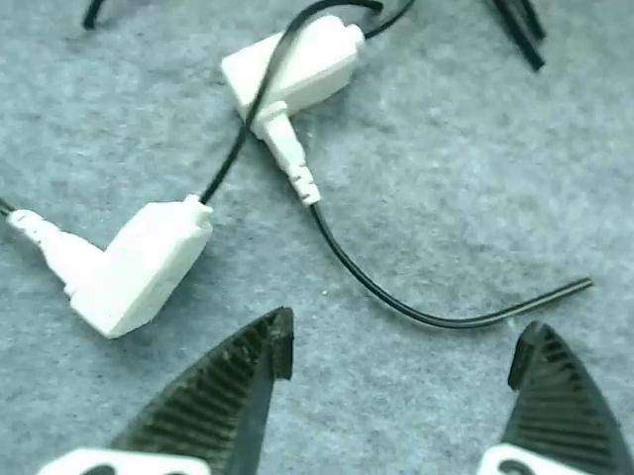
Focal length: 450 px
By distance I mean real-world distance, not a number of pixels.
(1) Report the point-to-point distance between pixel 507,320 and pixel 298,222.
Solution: 9.2 centimetres.
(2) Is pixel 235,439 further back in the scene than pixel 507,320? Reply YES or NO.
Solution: NO.
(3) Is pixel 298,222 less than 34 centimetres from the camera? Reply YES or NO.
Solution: YES.
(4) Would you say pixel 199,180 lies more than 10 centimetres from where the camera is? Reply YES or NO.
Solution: YES.
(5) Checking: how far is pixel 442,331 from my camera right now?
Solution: 17.7 centimetres.
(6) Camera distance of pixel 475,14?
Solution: 19.4 centimetres.
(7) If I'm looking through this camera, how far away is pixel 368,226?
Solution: 18.1 centimetres.
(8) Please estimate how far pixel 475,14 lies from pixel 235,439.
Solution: 19.3 centimetres.
